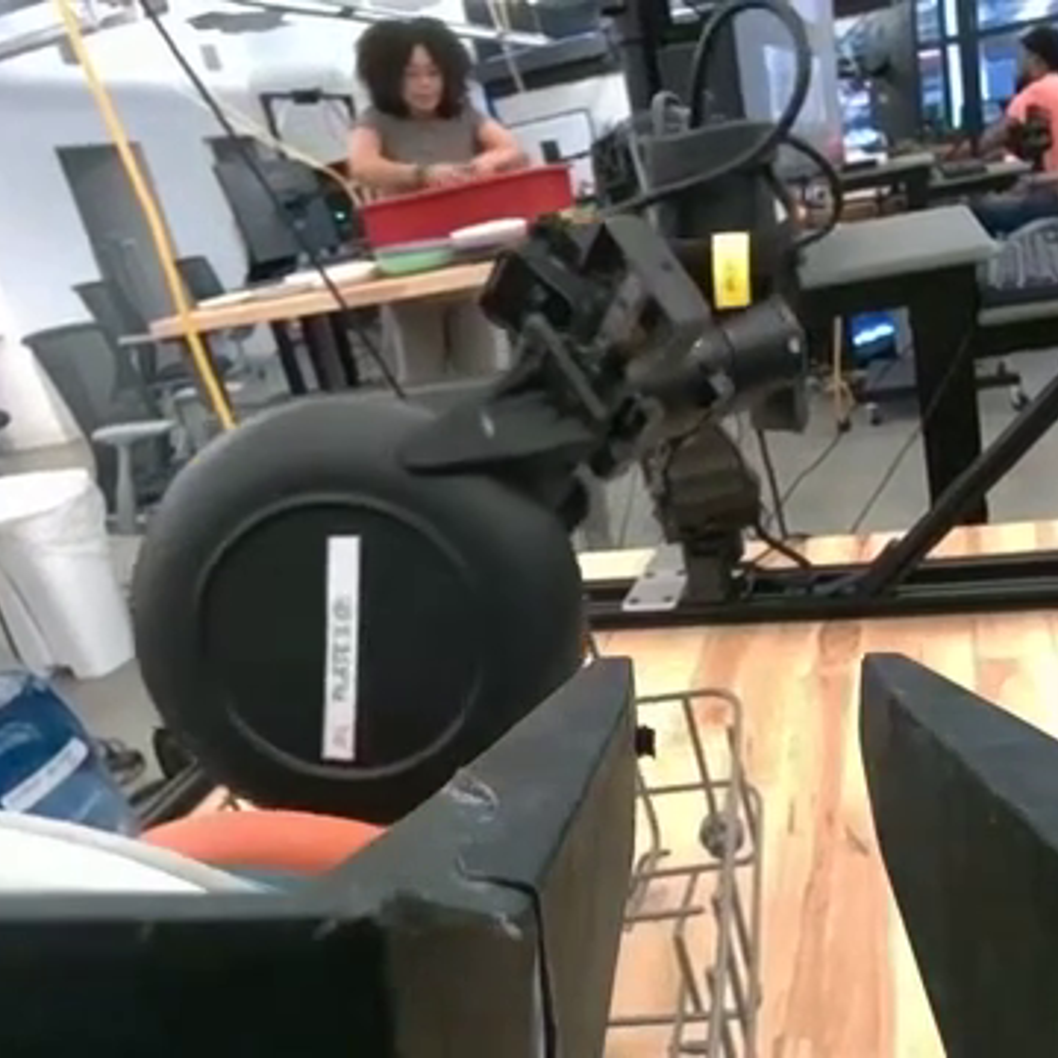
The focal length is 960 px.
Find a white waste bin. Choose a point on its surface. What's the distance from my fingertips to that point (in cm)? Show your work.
Where the fingertips would meet: at (749, 704), depth ≈ 11.0 cm
White waste bin: at (22, 515), depth ≈ 244.4 cm
Ahead = object depth - fingertip depth = 244.4 - 11.0 = 233.4 cm
Right of the fingertips ≈ -166.4 cm
Down from the fingertips ≈ -7.6 cm
Total distance = √(ahead² + right² + down²) = √(233.4² + (-166.4)² + (-7.6)²) = 286.7 cm
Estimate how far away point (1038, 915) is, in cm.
6.7
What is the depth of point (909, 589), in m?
0.837
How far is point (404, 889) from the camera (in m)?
0.057
